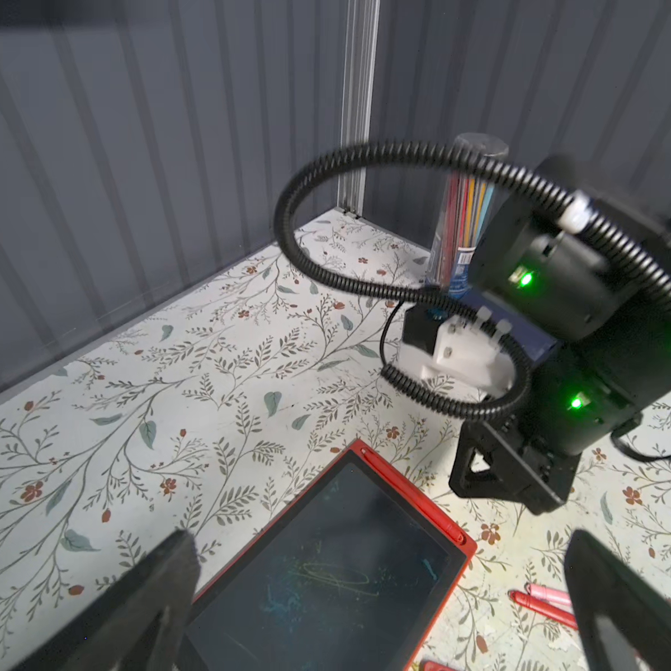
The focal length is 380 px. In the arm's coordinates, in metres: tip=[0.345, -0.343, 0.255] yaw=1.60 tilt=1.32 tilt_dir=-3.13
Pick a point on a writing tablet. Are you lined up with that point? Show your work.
Writing tablet: at (331, 595)
Spot straight below the gripper: below the picture
Error right in the picture ~ -0.015 m
Error up in the picture ~ 0.055 m
Picture right, in the arm's axes = (cos(yaw), sin(yaw)) = (cos(1.60), sin(1.60)) = (-0.029, 1.000)
Picture up, in the arm's axes = (-sin(yaw), cos(yaw)) = (-1.000, -0.029)
Move = error right * picture right + error up * picture up = -0.015 * (-0.029, 1.000) + 0.055 * (-1.000, -0.029) = (-0.055, -0.017) m
New position = tip + move = (0.345, -0.343) + (-0.055, -0.017) = (0.290, -0.360) m
Length of the move = sqrt((-0.055)**2 + (-0.017)**2) = 0.058 m
Lined up (within 0.02 m)? 0.058 >= 0.02, so no
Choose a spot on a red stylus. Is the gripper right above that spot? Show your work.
Red stylus: at (521, 599)
Spot straight below the gripper: below the picture
Error right in the picture ~ 0.137 m
Error up in the picture ~ 0.058 m
Picture right, in the arm's axes = (cos(yaw), sin(yaw)) = (cos(1.60), sin(1.60)) = (-0.029, 1.000)
Picture up, in the arm's axes = (-sin(yaw), cos(yaw)) = (-1.000, -0.029)
Move = error right * picture right + error up * picture up = 0.137 * (-0.029, 1.000) + 0.058 * (-1.000, -0.029) = (-0.062, 0.135) m
New position = tip + move = (0.345, -0.343) + (-0.062, 0.135) = (0.283, -0.208) m
Length of the move = sqrt((-0.062)**2 + 0.135**2) = 0.149 m
Lined up (within 0.02 m)? 0.149 >= 0.02, so no
